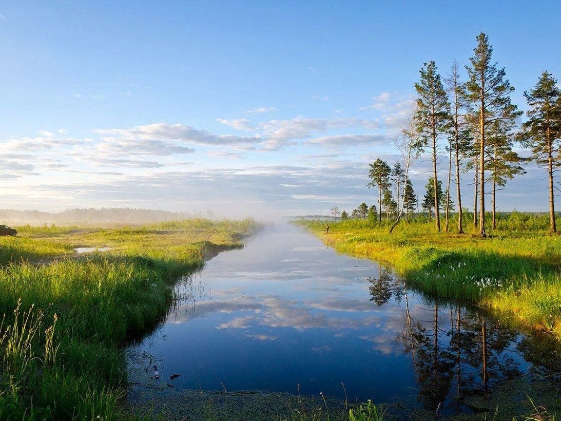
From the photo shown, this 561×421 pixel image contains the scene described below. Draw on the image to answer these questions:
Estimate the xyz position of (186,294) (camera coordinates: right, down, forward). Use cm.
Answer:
(-402, 359, 1565)

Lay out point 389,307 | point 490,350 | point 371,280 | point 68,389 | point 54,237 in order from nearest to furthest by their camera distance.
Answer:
point 68,389 → point 490,350 → point 389,307 → point 371,280 → point 54,237

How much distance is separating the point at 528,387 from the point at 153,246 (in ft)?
89.6

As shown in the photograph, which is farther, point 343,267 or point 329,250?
point 329,250

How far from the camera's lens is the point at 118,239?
124ft

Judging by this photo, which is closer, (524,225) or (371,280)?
(371,280)

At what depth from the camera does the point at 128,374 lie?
7.40 m

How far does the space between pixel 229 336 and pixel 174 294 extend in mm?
5634

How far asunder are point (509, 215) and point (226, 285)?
47.8 m

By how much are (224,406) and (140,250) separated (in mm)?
19401

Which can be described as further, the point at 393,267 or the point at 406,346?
the point at 393,267

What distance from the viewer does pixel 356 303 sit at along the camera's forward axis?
45.3ft

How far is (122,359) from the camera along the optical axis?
767 cm

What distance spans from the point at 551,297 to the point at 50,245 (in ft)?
94.9

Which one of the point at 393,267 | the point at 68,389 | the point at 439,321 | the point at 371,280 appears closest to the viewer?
the point at 68,389

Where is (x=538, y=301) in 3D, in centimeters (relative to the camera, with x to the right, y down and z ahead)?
(726, 257, 997)

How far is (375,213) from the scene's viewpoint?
2392 inches

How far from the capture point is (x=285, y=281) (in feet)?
62.3

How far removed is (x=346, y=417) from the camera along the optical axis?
18.8 ft

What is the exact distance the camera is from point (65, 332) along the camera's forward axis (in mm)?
7382

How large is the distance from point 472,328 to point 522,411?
15.7 feet

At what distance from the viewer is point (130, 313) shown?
10826mm

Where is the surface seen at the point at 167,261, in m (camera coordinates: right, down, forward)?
(-6.18, 2.80, 20.06)
